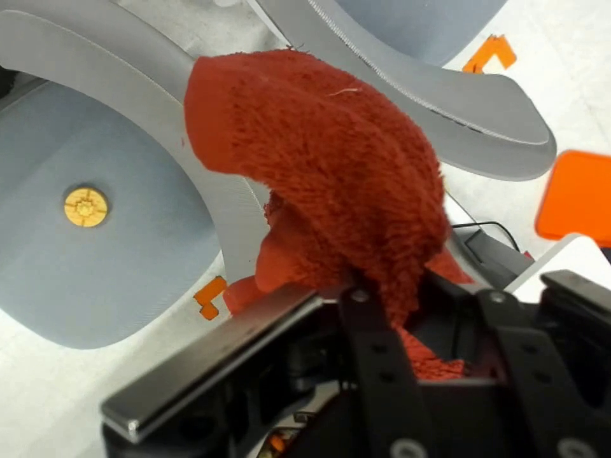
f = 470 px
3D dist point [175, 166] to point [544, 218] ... 120.5 centimetres.
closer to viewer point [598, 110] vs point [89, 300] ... Point [89, 300].
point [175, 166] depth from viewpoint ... 86.9 centimetres.
